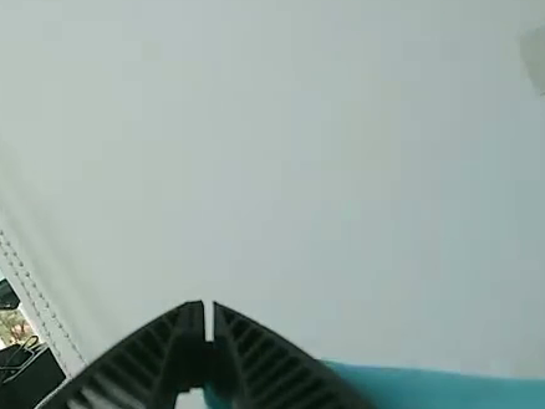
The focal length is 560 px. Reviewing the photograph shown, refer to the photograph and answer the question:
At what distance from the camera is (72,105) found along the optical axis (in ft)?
1.89

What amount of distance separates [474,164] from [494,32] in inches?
4.64

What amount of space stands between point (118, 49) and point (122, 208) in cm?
16.3

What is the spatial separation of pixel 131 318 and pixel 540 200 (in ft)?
1.43

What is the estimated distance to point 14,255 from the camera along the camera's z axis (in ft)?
2.01

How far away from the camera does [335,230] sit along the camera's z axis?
57.2 cm

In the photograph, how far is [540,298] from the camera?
1.858 ft

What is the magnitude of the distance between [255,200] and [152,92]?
0.495 feet

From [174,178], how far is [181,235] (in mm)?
61

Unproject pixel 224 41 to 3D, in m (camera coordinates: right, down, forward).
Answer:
(-0.047, -0.157, 0.546)

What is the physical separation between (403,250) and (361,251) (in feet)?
0.14

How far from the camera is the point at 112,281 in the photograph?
61.1 centimetres

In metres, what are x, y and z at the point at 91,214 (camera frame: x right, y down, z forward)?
(-0.196, 0.011, 0.598)

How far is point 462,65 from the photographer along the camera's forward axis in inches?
20.74

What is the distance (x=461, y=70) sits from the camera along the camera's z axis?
1.732 ft

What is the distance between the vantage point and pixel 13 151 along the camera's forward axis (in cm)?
59.4

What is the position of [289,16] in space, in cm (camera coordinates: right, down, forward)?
(1.5, -17.6, 53.5)

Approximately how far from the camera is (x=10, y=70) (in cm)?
57.8

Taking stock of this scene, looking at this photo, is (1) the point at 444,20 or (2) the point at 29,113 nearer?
(1) the point at 444,20
